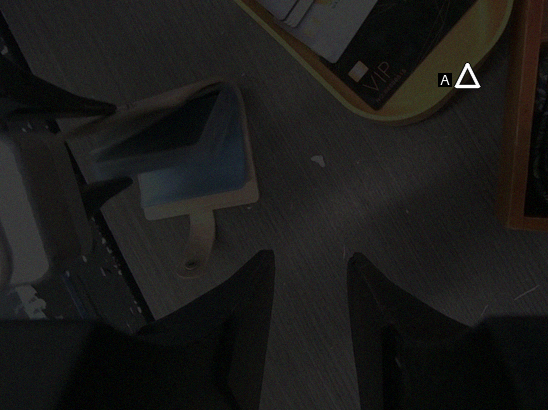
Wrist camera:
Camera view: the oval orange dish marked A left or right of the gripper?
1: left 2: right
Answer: 2
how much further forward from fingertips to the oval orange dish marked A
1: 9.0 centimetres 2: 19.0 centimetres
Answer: 1
